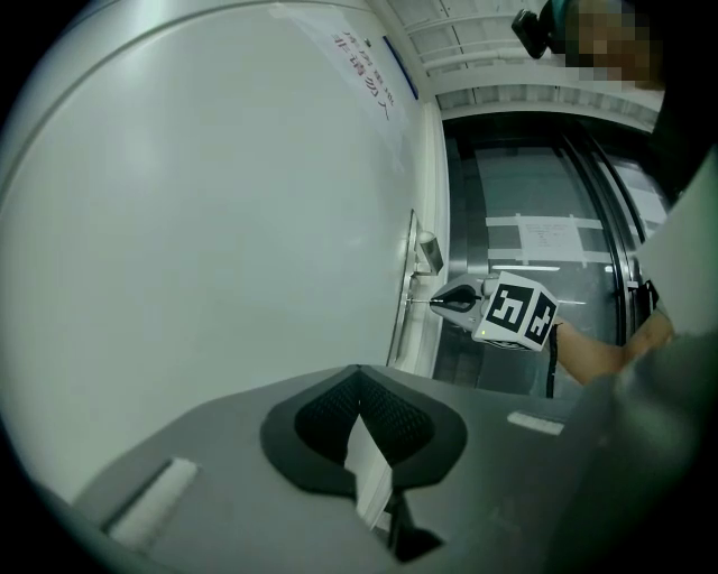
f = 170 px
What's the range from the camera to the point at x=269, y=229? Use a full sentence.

The estimated depth of the point at x=269, y=229 from the camera is 4.2 in.

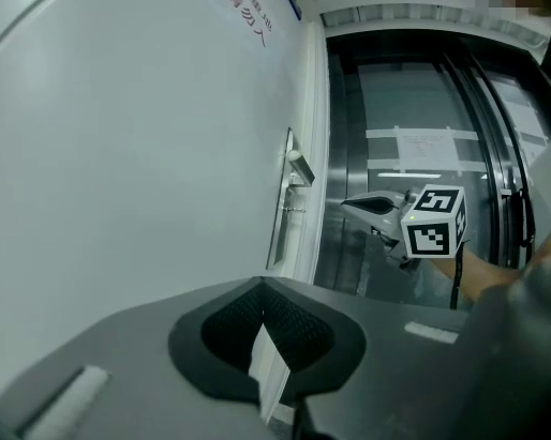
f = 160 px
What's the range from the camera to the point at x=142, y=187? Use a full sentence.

The estimated depth of the point at x=142, y=187 from the camera is 4.3 in.

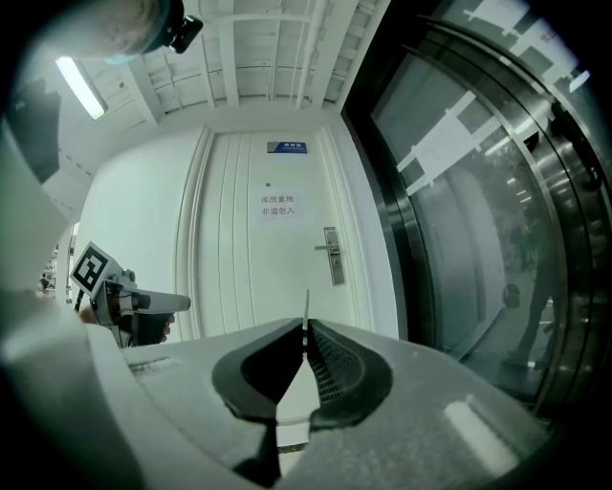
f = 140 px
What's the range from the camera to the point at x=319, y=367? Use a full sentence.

The estimated depth of the point at x=319, y=367 from the camera is 3.3 in.

